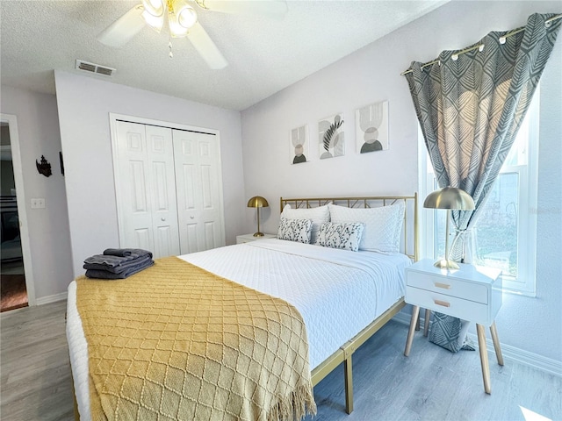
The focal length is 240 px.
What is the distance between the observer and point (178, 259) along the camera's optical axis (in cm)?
212

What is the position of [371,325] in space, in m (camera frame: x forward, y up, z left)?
(1.57, -0.75, -0.58)

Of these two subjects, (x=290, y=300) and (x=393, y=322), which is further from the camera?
(x=393, y=322)

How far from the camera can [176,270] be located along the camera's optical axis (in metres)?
1.77

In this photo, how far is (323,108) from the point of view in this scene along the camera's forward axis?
2.76 metres

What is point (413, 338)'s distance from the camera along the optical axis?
1.95 m

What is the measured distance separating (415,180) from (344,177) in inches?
28.4

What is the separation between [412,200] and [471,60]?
1073 millimetres

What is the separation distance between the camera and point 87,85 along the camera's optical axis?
2680 millimetres

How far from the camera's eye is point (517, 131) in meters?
1.53

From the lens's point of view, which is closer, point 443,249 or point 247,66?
point 443,249

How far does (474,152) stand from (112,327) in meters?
2.31

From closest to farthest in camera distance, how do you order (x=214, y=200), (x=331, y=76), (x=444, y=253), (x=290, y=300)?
(x=290, y=300)
(x=444, y=253)
(x=331, y=76)
(x=214, y=200)

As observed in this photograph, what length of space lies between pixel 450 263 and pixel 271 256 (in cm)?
130

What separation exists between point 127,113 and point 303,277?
2.97 metres

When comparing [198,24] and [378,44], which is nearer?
[198,24]

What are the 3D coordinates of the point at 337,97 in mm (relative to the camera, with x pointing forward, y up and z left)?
(2619, 1220, -612)

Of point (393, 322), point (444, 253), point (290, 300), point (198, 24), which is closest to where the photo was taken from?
point (290, 300)

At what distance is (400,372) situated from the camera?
1621mm

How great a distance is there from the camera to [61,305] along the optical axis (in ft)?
9.60

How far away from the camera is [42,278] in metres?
3.00

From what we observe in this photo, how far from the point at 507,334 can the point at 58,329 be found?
3.84 metres

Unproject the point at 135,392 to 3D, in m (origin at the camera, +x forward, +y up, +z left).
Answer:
(0.69, -0.52, 0.42)
